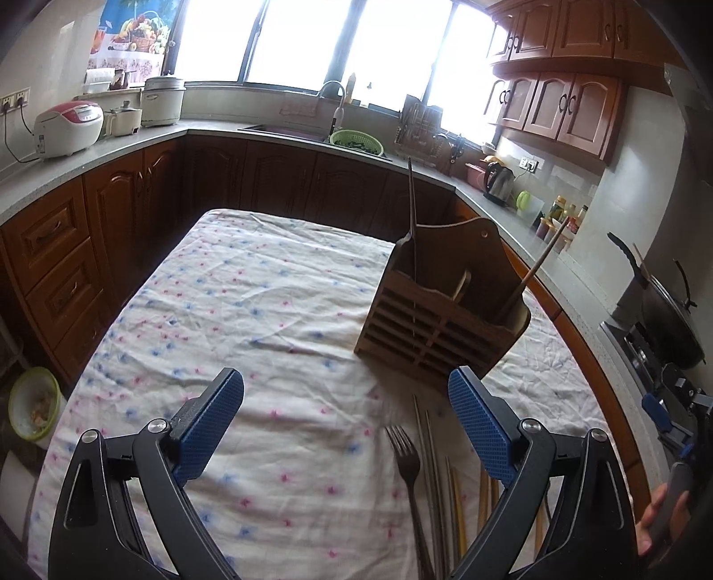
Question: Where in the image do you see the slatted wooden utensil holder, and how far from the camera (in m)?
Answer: (439,312), 0.243 meters

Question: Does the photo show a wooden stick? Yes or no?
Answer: Yes

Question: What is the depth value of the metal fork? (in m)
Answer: About 0.213 meters

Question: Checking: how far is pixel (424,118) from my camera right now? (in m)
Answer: About 1.377 meters

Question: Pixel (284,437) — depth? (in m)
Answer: About 0.210 meters

